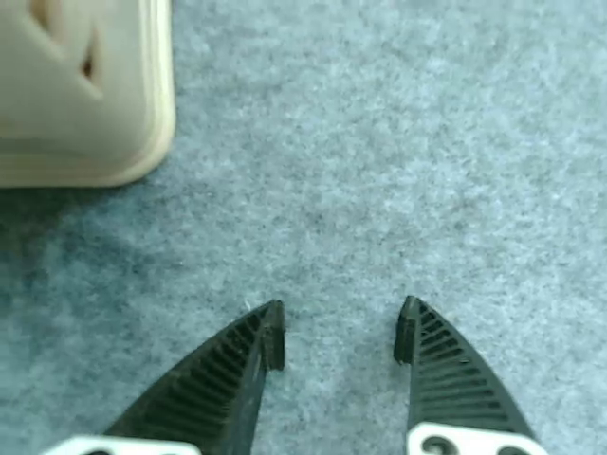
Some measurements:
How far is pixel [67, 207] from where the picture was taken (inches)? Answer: roughly 5.2 inches
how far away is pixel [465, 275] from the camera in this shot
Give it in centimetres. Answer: roughly 13.9 centimetres
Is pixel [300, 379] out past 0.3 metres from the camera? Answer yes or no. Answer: no
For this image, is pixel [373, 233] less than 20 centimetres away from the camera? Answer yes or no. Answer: yes
